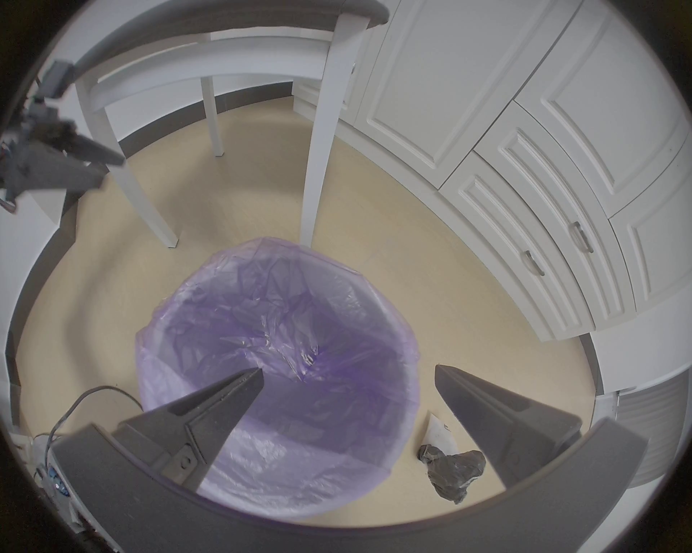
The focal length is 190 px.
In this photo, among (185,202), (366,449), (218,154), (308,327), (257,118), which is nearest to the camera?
(366,449)

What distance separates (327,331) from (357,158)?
0.690 m

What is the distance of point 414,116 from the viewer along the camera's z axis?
0.441m

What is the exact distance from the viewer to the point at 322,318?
19.5 cm

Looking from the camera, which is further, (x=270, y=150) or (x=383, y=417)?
(x=270, y=150)

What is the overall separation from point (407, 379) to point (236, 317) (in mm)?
173

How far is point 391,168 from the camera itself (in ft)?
2.084

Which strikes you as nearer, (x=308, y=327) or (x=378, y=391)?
(x=378, y=391)

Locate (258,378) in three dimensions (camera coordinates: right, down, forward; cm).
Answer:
(-4.4, 5.1, 8.2)

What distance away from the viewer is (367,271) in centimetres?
46.3

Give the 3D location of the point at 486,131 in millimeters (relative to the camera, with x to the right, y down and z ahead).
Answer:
(372, -384, 339)

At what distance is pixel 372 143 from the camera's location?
609mm

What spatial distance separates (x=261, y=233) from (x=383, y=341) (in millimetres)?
391

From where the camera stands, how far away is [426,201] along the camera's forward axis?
0.628m

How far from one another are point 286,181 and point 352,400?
57.1 centimetres

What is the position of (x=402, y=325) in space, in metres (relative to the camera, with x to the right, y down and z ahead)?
(0.051, 0.043, 0.161)

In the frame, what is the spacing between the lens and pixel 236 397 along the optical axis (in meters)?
0.061

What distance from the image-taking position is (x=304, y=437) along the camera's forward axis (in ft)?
0.523

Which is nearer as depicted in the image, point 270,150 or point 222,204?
point 222,204

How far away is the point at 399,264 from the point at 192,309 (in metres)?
0.465

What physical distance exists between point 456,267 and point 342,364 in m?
0.531

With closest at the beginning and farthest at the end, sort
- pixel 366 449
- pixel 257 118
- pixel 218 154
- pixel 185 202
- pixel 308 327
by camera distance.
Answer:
pixel 366 449 < pixel 308 327 < pixel 185 202 < pixel 218 154 < pixel 257 118

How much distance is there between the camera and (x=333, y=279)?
0.169 m
